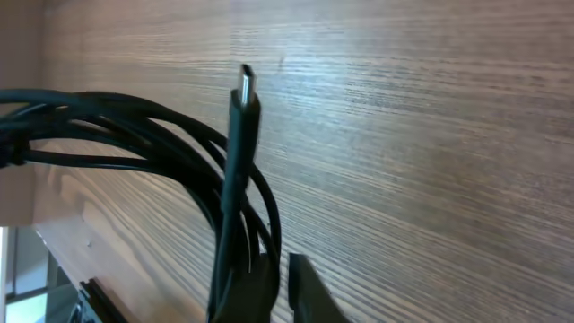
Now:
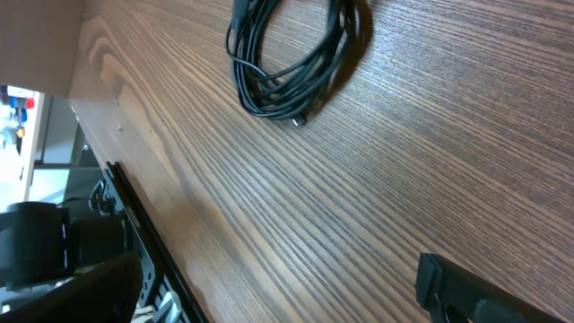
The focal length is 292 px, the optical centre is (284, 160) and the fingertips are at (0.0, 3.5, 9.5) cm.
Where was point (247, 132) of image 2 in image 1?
[203, 222]
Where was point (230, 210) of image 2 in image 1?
[206, 301]
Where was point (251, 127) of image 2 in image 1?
[205, 218]
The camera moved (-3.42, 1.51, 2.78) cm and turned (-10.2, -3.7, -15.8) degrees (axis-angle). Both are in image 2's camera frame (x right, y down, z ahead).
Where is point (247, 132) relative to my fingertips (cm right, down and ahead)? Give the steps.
Same point in image 1: (203, 222)
Lens distortion: small
Without the rotation = (203, 222) rotated by (10.2, 3.7, 15.8) degrees = (218, 148)
Parallax in x = 218 − 247 = -29 px
Pixels from centre = 218 − 284 = -66 px
Depth = (focal length × move right − pixels from centre × move ahead) / parallax = (292 × (-3.42) − (-66) × 2.78) / (-29) = (-998.64 − (-183.48)) / (-29) = -815.16 / (-29) = 28.1 cm
Right of the camera = (x − centre x) × depth / focal length = (247 − 284) × 28.1 / 292 = -3.6 cm
Down from the camera = (y − centre y) × depth / focal length = (132 − 160) × 28.1 / 292 = -2.7 cm
From the fingertips = (right, down, depth) − fingertips = (-3.6, -2.7, 28.1) − (0.0, 3.5, 9.5) = (-3.6, -6.2, 18.6) cm
Between the fingers? no
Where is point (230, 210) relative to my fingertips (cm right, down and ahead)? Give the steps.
Same point in image 1: (206, 301)
Lens distortion: small
Without the rotation = (206, 301) rotated by (10.2, 3.7, 15.8) degrees = (204, 219)
Parallax in x = 204 − 230 = -26 px
Pixels from centre = 204 − 284 = -80 px
Depth = (focal length × move right − pixels from centre × move ahead) / parallax = (292 × (-3.42) − (-80) × 2.78) / (-26) = (-998.64 − (-222.4)) / (-26) = -776.24 / (-26) = 29.9 cm
Right of the camera = (x − centre x) × depth / focal length = (230 − 284) × 29.9 / 292 = -5.5 cm
Down from the camera = (y − centre y) × depth / focal length = (210 − 160) × 29.9 / 292 = 5.1 cm
From the fingertips = (right, down, depth) − fingertips = (-5.5, 5.1, 29.9) − (0.0, 3.5, 9.5) = (-5.5, 1.6, 20.4) cm
Between the fingers? no
